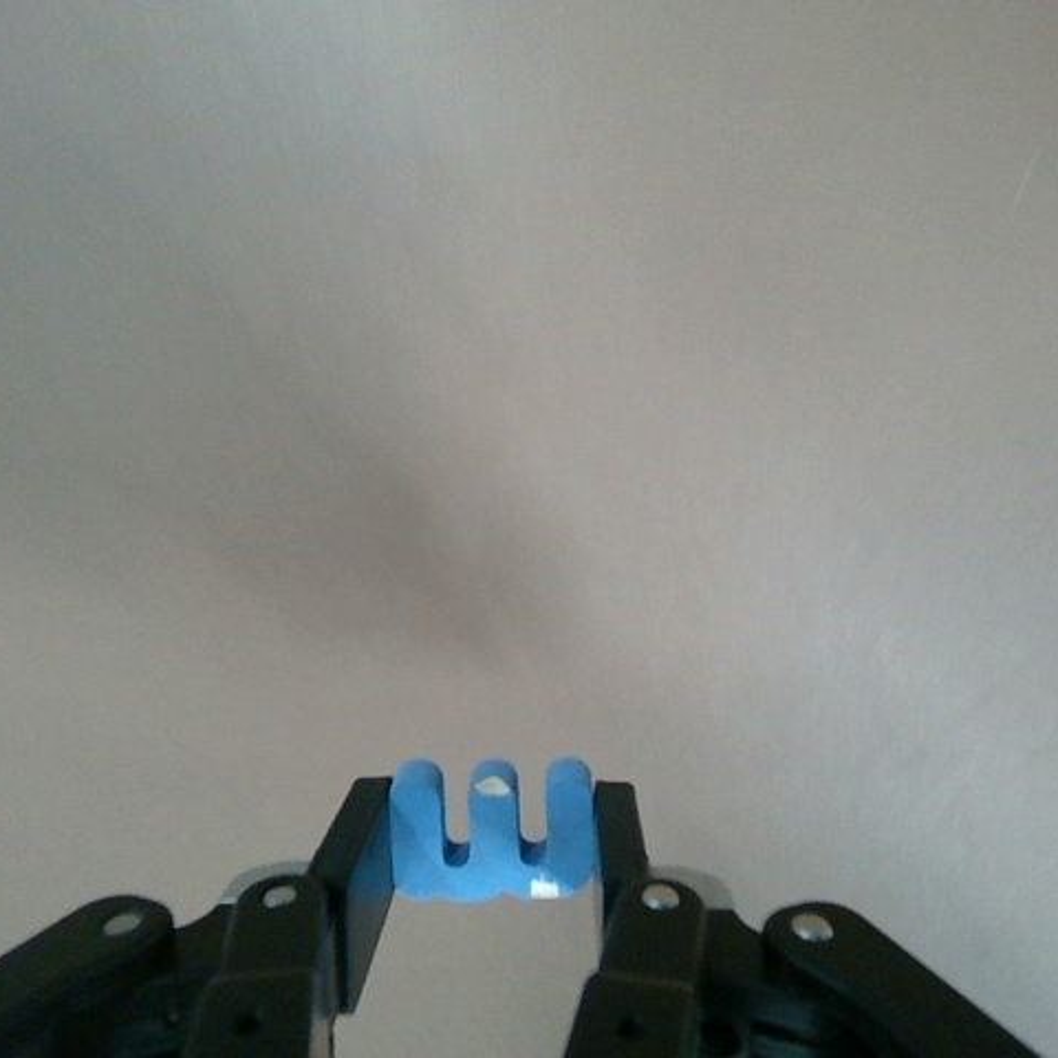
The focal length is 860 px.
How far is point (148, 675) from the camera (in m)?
0.235
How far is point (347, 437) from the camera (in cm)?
22.4
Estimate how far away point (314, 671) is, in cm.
23.4
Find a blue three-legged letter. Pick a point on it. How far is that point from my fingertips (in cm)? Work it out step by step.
Where the fingertips would meet: pixel (491, 861), depth ≈ 16.4 cm
Blue three-legged letter: pixel (492, 849), depth ≈ 15.0 cm
Forward = object depth - fingertip depth = 15.0 - 16.4 = -1.4 cm
Right of the fingertips ≈ 0.1 cm
Down from the fingertips ≈ -0.7 cm
Total distance = sqrt(forward^2 + right^2 + down^2) = sqrt((-1.4)^2 + 0.1^2 + (-0.7)^2) = 1.6 cm
